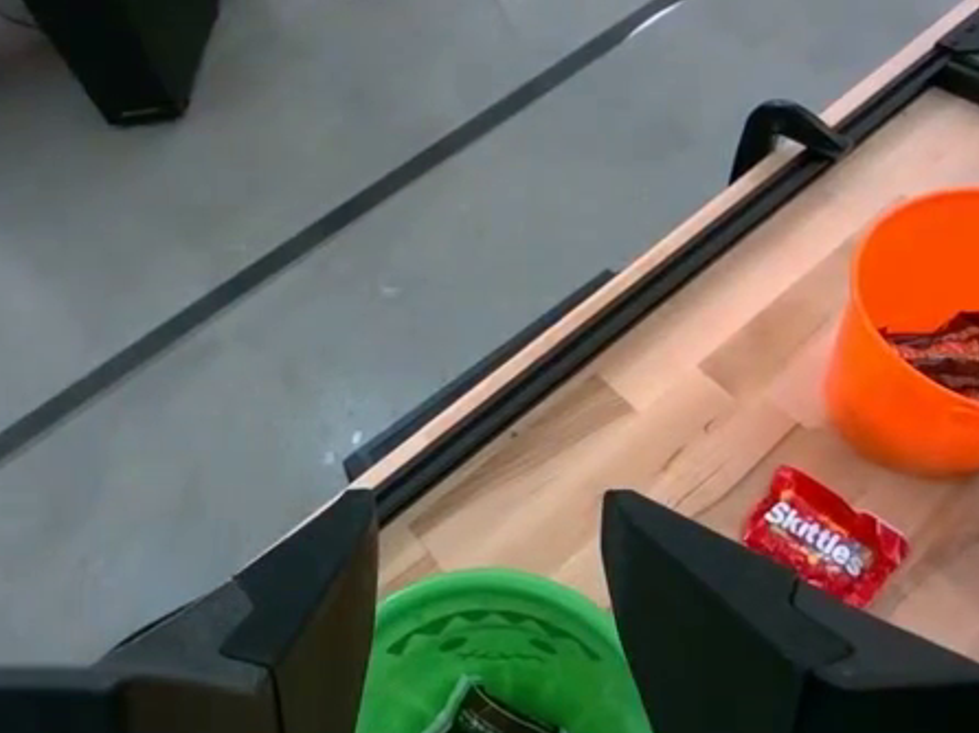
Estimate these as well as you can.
1. What is the separation between the fingertips and the green bucket located at (x=497, y=626) in inches? Just the number.
10.3
